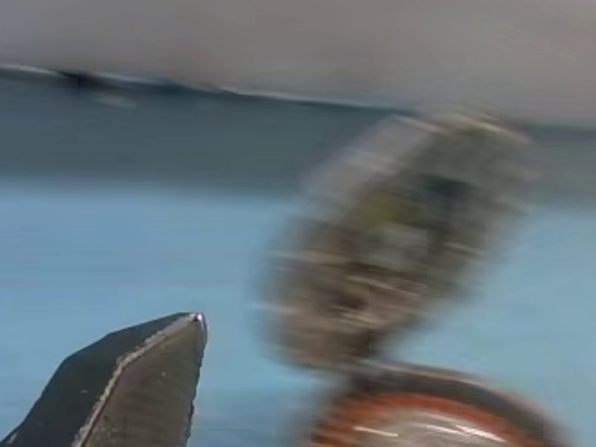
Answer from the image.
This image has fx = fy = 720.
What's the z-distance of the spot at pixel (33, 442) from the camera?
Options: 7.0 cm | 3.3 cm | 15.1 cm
7.0 cm
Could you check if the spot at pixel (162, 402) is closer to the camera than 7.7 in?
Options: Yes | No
Yes
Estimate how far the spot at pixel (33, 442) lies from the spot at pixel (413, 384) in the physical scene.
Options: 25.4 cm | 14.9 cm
14.9 cm
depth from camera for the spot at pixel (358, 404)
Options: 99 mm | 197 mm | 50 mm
197 mm
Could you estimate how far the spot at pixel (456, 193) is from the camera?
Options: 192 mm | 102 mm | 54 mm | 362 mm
192 mm
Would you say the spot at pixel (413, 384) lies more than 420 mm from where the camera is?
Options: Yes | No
No
